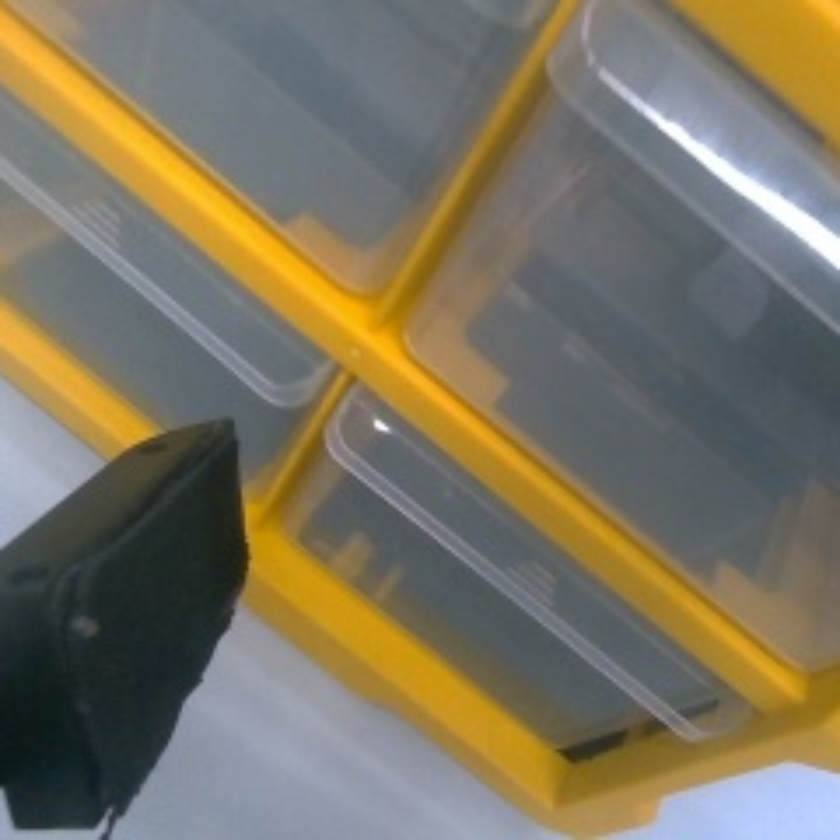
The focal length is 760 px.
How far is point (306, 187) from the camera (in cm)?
14.8
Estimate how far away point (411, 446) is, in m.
0.17
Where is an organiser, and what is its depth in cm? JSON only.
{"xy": [442, 575], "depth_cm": 20.2}
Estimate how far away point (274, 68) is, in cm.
13.6
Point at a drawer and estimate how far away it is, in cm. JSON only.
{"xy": [705, 323], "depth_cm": 12.6}
